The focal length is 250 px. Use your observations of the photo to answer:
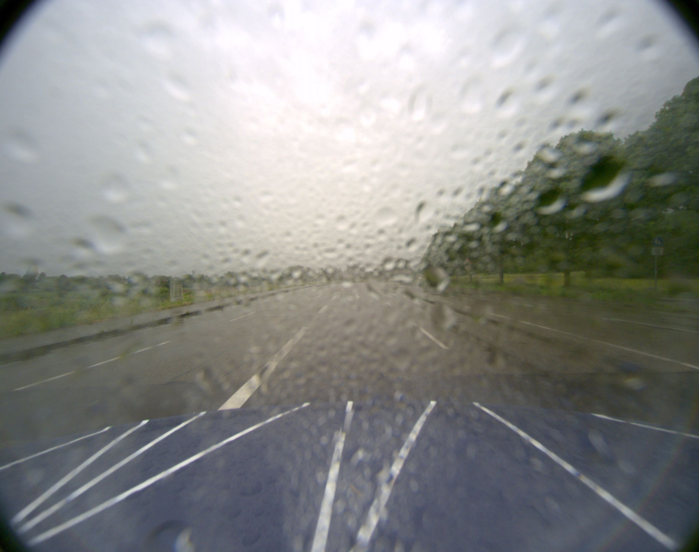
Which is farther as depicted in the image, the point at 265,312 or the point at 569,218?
the point at 569,218

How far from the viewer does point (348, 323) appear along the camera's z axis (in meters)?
9.08

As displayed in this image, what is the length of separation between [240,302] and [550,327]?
56.4ft

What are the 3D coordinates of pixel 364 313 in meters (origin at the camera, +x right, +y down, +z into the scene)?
(0.60, 1.55, 10.97)

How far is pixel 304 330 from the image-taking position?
7924 mm

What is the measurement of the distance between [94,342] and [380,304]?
11741 mm

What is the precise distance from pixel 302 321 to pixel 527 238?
22312 mm

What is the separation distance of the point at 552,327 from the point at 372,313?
20.6ft

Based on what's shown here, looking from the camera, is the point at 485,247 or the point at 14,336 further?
the point at 485,247

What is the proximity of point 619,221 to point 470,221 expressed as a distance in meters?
13.9

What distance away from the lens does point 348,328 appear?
805cm

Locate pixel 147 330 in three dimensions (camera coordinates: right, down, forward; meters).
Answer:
(-7.85, 2.00, 9.47)

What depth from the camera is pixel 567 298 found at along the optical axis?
1353cm

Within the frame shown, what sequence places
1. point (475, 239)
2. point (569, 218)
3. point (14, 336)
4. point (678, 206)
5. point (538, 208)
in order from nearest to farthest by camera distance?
point (14, 336)
point (678, 206)
point (569, 218)
point (538, 208)
point (475, 239)

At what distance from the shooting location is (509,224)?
69.4ft

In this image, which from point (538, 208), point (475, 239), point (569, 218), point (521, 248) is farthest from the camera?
point (475, 239)

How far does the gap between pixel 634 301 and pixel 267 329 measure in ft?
51.2

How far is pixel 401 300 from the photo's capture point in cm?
1627

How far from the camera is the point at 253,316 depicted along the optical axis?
11404 mm

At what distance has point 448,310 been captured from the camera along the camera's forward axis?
11.2 m

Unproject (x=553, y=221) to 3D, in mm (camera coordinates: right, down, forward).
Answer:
(14693, -4172, 17791)

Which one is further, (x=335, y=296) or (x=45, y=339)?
(x=335, y=296)

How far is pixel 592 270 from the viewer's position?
163 ft
